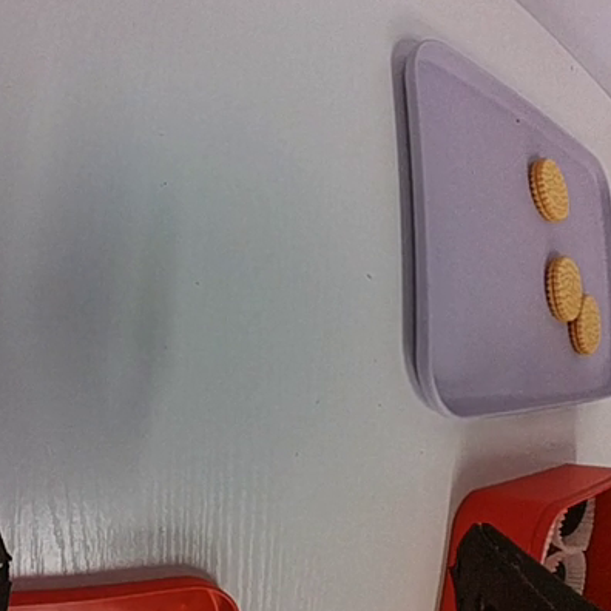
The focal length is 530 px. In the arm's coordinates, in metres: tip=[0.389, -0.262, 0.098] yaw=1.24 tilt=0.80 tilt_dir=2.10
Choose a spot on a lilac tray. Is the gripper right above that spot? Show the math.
Lilac tray: pixel (491, 351)
Going straight down, the gripper lands at: (86, 478)
Gap right in the picture ≈ 0.234 m
Gap up in the picture ≈ 0.044 m
Picture right, in the arm's axes = (cos(yaw), sin(yaw)) = (cos(1.24), sin(1.24)) = (0.325, 0.946)
Picture up, in the arm's axes = (-sin(yaw), cos(yaw)) = (-0.946, 0.325)
Move = gap right * picture right + gap up * picture up = 0.234 * (0.325, 0.946) + 0.044 * (-0.946, 0.325) = (0.034, 0.236) m
Goal = tip + move = (0.389, -0.262) + (0.034, 0.236) = (0.423, -0.026) m
Distance to move = sqrt(0.034^2 + 0.236^2) = 0.238 m
Lined up (within 0.02 m)? 0.238 >= 0.02, so no
